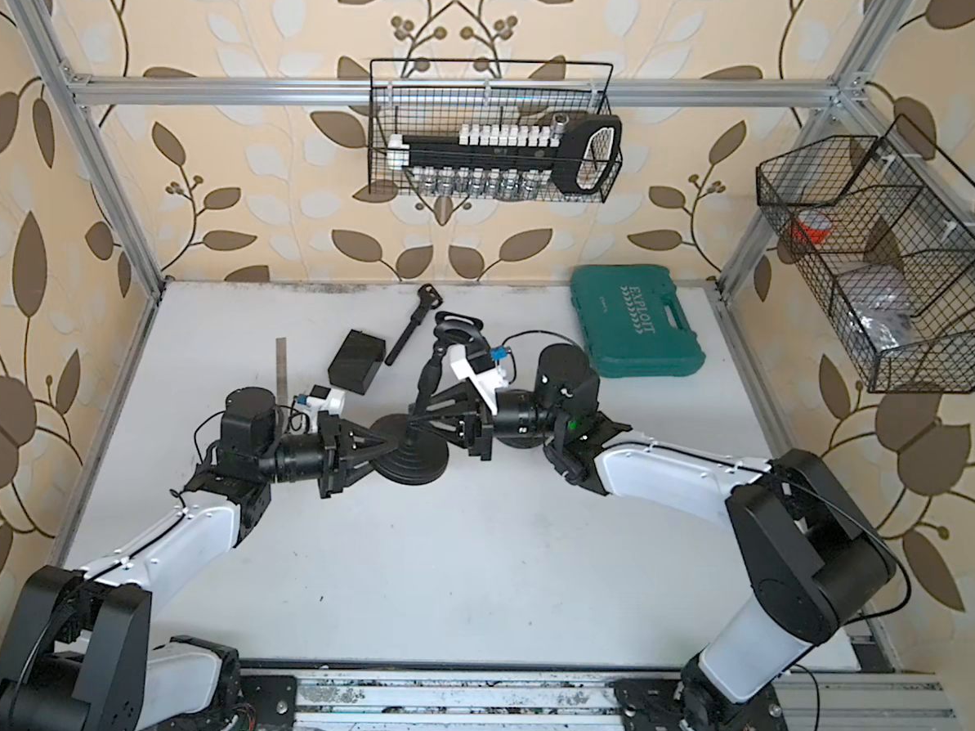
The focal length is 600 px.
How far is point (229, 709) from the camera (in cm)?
67.5
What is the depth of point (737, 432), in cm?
102.3
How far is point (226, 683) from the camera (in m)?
0.66
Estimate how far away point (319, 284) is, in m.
1.23
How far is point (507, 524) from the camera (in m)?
0.92
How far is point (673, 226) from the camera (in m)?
1.15
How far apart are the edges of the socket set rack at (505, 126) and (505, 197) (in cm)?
10.5
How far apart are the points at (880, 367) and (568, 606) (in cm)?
48.2
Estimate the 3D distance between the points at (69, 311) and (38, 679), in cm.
69.0
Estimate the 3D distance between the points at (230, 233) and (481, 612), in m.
0.81
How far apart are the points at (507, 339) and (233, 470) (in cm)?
34.8
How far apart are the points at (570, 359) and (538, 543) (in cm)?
35.3
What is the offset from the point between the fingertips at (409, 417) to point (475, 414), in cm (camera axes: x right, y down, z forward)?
7.8, -0.8, -3.9
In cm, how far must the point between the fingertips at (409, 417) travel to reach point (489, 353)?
14.0
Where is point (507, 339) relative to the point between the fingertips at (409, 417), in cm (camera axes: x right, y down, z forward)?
11.2, -9.8, -7.1
